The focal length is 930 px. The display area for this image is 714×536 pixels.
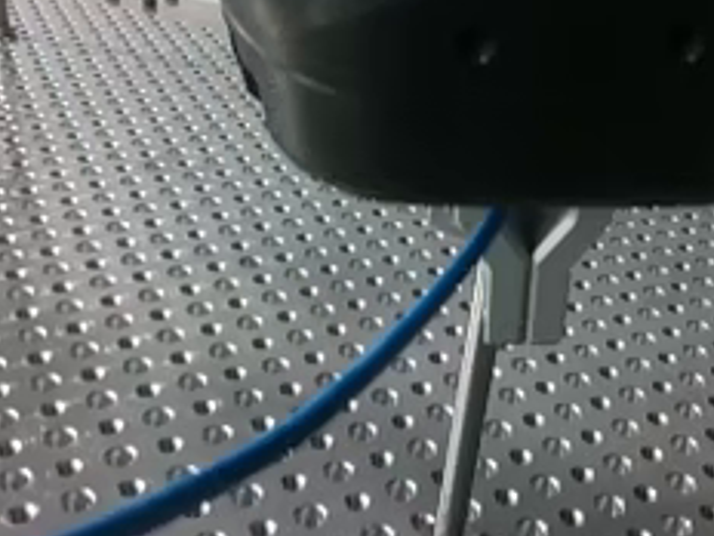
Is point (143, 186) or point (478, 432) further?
point (143, 186)

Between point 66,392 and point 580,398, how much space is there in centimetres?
16.9

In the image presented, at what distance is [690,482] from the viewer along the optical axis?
288 millimetres

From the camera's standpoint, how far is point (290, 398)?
311 mm

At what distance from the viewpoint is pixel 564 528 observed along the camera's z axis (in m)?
0.266

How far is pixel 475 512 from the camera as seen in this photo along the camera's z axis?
273mm

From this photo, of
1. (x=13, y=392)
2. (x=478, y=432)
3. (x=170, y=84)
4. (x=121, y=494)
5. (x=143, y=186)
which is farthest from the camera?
(x=170, y=84)

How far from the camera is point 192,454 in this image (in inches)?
11.22

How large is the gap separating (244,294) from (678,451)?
171 mm

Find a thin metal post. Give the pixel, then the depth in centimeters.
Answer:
(463, 445), 23.1 centimeters

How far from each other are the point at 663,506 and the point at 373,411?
96 millimetres

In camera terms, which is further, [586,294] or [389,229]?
[389,229]

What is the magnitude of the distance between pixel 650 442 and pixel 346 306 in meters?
0.126

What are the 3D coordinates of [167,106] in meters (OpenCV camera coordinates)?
(-0.103, -0.089, 0.529)

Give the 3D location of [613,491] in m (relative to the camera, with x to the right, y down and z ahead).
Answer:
(0.079, 0.069, 0.281)

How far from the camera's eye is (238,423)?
29.9 cm

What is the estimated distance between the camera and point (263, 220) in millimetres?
420

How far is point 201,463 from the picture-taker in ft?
0.923
